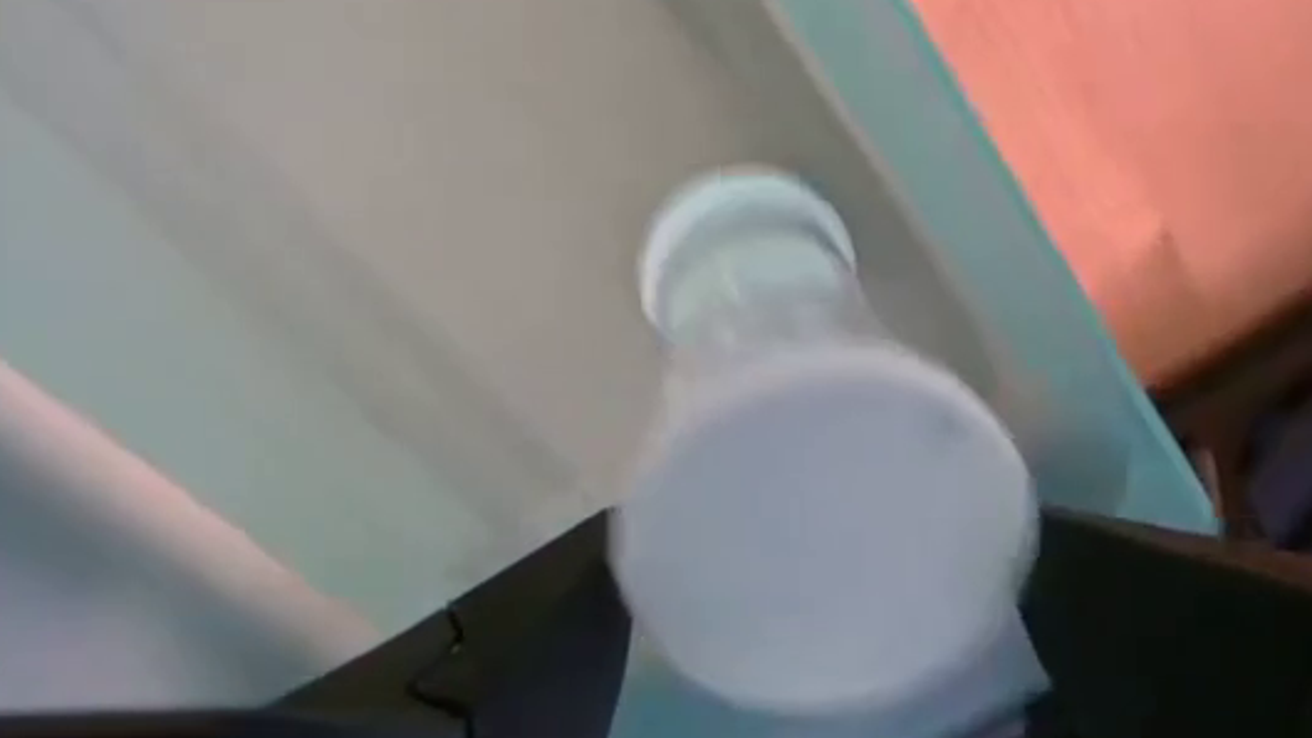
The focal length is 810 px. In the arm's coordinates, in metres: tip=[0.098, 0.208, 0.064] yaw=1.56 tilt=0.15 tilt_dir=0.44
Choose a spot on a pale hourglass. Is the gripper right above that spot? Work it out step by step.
Pale hourglass: at (810, 508)
Spot straight below the gripper: (835, 541)
Gap right in the image ≈ -0.006 m
Gap up in the image ≈ 0.019 m
Image right, in the arm's axes = (cos(yaw), sin(yaw)) = (cos(1.56), sin(1.56)) = (0.011, 1.000)
Image up, in the arm's axes = (-sin(yaw), cos(yaw)) = (-1.000, 0.011)
Move = gap right × image right + gap up × image up = -0.006 × (0.011, 1.000) + 0.019 × (-1.000, 0.011) = (-0.019, -0.006) m
New position = tip + move = (0.098, 0.208) + (-0.019, -0.006) = (0.079, 0.202) m
Distance to move = √((-0.019)² + (-0.006)²) = 0.01992 m
Lined up (within 0.02 m)? 0.01992 < 0.02, so yes
